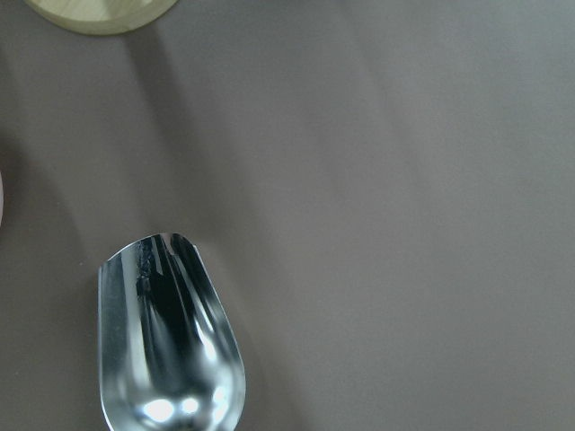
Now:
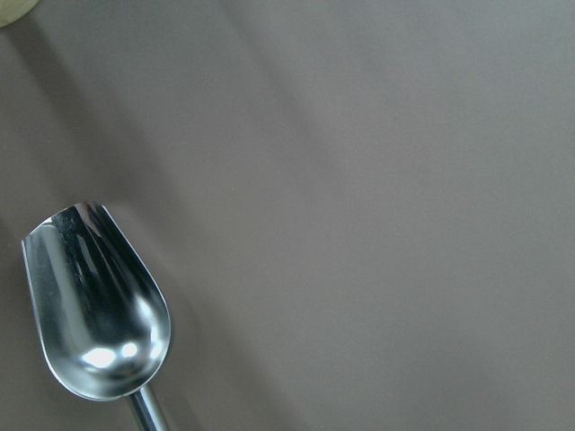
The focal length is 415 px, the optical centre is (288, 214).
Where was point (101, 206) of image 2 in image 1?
[188, 239]
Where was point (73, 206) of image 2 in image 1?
[157, 234]
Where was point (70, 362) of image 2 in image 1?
[127, 412]
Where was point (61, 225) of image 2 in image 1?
[140, 254]
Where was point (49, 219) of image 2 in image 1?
[131, 246]
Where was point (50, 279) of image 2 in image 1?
[120, 311]
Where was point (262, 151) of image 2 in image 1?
[369, 211]
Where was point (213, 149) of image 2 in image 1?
[316, 200]
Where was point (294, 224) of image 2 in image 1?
[387, 297]
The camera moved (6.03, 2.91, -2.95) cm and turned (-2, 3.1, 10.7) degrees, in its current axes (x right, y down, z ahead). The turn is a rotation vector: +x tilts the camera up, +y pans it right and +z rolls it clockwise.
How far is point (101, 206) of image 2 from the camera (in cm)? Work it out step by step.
Match in image 1: (188, 239)
Lens distortion: small
Without the rotation = (188, 239) rotated by (2, -3.1, -10.7) degrees = (169, 245)
Parallax in x = 169 − 101 = 68 px
Pixels from centre = 169 − 288 = -119 px
Depth = (focal length × move right − pixels from centre × move ahead) ÷ parallax = (415 × 6.03 − (-119) × (-2.95)) ÷ 68 = (2502.45 − 351.05) ÷ 68 = 2151.4 ÷ 68 = 31.6 cm
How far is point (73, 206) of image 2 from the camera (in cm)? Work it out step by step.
Match in image 1: (157, 234)
Lens distortion: small
Without the rotation = (157, 234) rotated by (2, -3.1, -10.7) degrees = (137, 246)
Parallax in x = 137 − 73 = 64 px
Pixels from centre = 137 − 288 = -151 px
Depth = (focal length × move right − pixels from centre × move ahead) ÷ parallax = (415 × 6.03 − (-151) × (-2.95)) ÷ 64 = (2502.45 − 445.45) ÷ 64 = 2057 ÷ 64 = 32.1 cm
